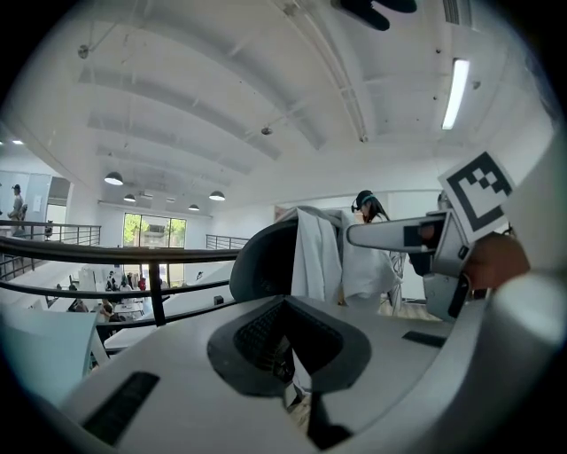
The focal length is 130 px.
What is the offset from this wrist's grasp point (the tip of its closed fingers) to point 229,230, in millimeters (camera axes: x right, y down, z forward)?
(-2634, 23, 6155)

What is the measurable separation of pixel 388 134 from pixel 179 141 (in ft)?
17.747

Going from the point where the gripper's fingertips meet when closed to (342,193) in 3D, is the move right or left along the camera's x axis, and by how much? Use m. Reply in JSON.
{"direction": "right", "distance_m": 1.382}

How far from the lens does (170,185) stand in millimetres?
4852

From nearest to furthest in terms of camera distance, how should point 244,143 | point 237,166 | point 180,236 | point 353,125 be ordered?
point 353,125 → point 244,143 → point 237,166 → point 180,236

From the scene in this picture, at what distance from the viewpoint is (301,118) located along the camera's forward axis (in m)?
2.306

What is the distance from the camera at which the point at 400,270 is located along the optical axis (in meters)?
0.968

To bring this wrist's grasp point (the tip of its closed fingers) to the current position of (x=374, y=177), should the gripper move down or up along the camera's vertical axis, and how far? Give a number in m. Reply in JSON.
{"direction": "up", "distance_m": 1.143}

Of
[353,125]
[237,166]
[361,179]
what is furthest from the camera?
[237,166]

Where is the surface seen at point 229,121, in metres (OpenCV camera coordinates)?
(-1.289, -2.552, 2.581)

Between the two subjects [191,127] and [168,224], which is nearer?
[191,127]

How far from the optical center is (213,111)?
86.89 inches

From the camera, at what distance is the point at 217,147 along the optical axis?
347.8cm

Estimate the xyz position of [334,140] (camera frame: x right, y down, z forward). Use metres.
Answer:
(1.321, -2.264, 2.962)

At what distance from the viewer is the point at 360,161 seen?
2622 millimetres

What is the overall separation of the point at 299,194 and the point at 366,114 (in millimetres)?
2478

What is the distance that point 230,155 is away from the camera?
155.96 inches

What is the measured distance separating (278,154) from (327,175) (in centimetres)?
182.6

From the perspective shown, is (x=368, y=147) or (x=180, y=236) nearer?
(x=368, y=147)

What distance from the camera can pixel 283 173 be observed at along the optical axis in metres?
4.069

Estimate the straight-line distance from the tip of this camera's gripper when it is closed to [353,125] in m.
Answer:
3.190

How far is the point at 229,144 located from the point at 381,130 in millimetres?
3941

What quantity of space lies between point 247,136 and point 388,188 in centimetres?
357.9

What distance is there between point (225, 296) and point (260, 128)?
3802mm

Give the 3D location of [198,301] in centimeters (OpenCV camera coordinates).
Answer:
(-139.2, 121.7, 184.7)

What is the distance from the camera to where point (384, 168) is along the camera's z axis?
7.508 ft

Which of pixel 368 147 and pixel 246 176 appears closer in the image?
pixel 368 147
